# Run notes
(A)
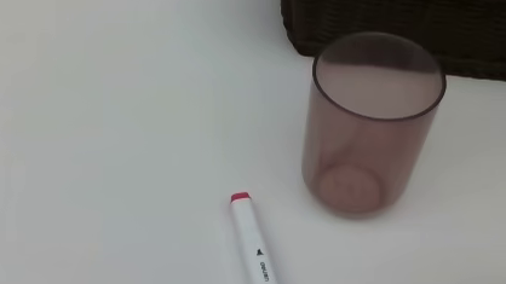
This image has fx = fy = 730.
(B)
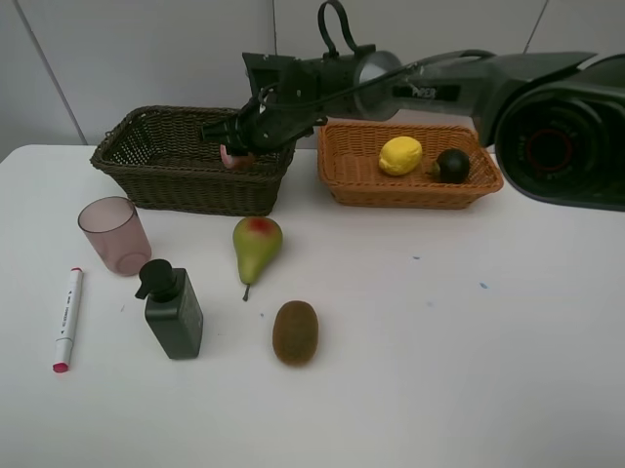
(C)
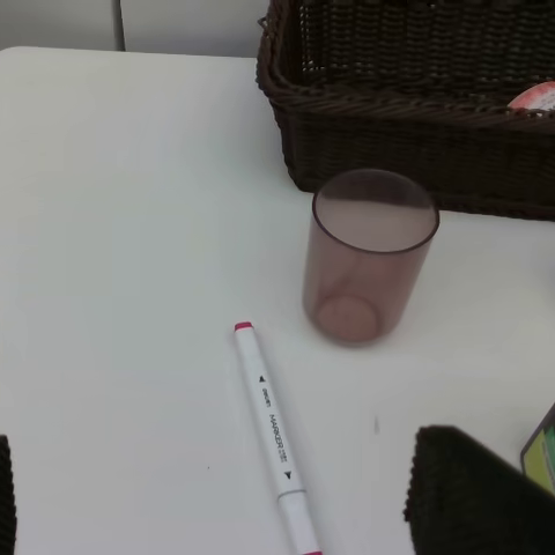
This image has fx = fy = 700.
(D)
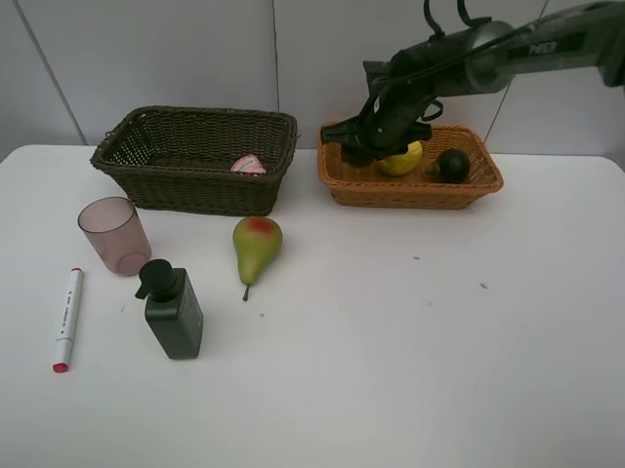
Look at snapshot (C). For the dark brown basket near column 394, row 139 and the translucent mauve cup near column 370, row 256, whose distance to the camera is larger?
The dark brown basket.
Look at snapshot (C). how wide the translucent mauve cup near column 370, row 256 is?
6cm.
